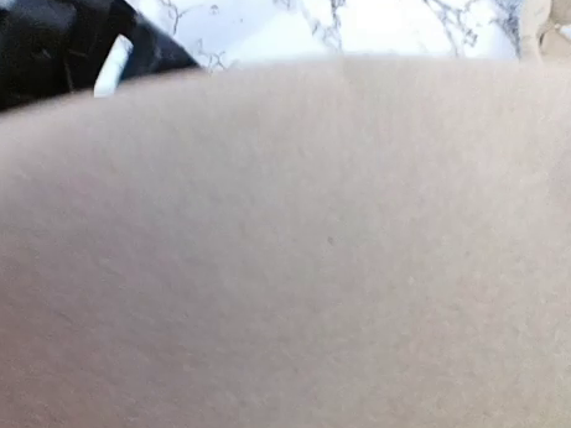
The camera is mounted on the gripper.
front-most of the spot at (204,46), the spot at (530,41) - The spot at (530,41)
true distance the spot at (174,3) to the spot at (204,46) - 4.1 cm
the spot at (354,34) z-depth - 25.0 cm
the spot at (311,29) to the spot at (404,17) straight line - 6.1 cm
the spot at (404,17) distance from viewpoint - 24.9 cm
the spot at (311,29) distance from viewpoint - 25.0 cm
